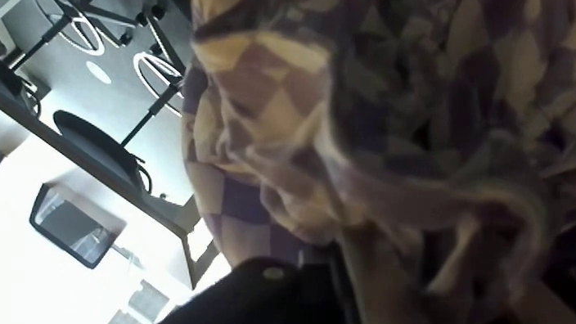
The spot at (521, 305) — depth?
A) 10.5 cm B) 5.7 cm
A
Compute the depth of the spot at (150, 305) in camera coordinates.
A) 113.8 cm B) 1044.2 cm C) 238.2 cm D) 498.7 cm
D
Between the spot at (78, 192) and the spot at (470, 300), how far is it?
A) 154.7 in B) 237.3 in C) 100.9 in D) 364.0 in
C
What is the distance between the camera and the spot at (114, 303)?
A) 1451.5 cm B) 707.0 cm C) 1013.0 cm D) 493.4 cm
D
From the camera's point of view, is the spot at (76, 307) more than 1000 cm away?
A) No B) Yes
A
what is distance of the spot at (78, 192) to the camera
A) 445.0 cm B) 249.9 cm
B
